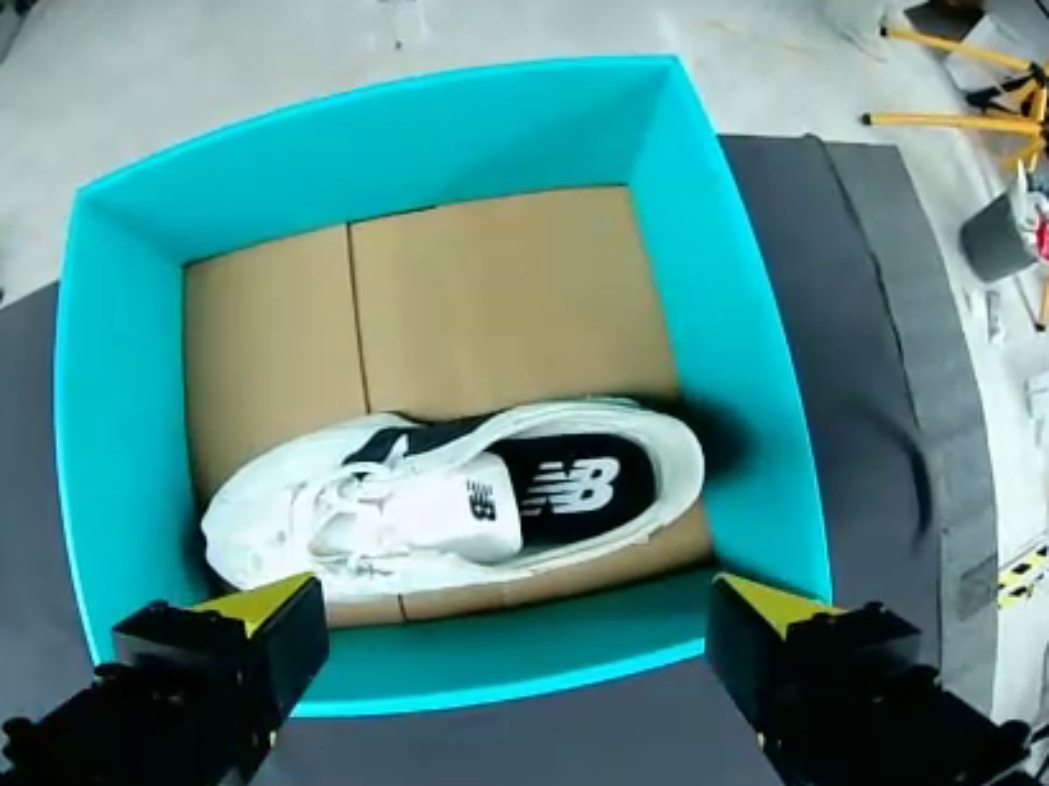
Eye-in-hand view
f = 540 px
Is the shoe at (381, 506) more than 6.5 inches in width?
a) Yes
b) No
b
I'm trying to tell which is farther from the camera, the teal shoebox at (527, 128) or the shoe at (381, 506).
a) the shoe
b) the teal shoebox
b
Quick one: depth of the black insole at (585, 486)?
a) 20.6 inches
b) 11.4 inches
b
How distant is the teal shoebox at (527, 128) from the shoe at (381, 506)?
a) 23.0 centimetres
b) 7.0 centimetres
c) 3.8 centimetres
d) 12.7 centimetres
a
